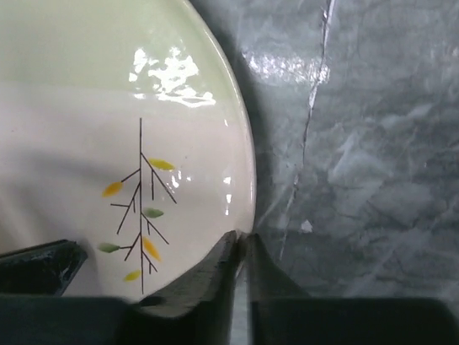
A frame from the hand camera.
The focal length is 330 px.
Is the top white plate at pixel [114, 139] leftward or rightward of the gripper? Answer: I'm going with left.
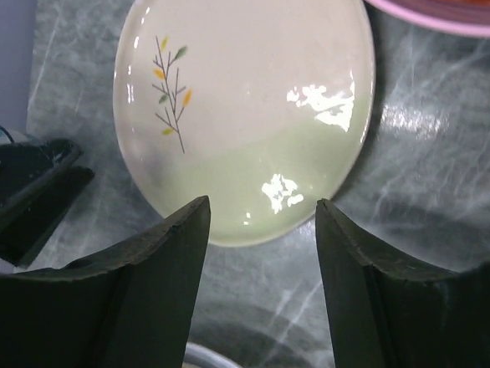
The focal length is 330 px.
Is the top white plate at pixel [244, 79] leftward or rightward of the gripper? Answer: I'm going with left.
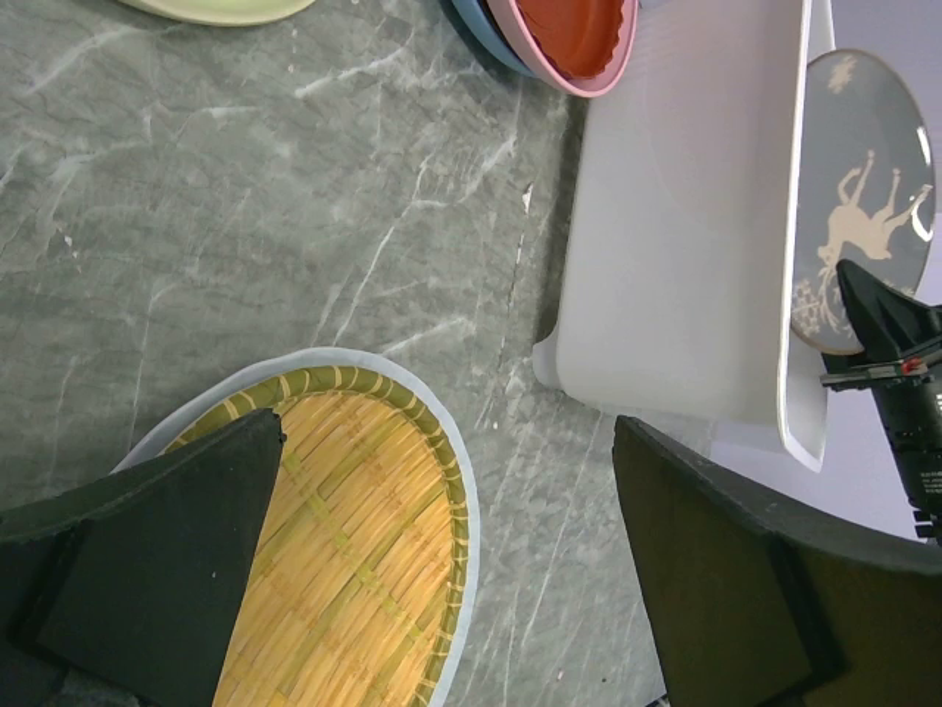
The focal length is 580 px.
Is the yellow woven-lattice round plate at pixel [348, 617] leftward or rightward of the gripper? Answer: I'm going with left.
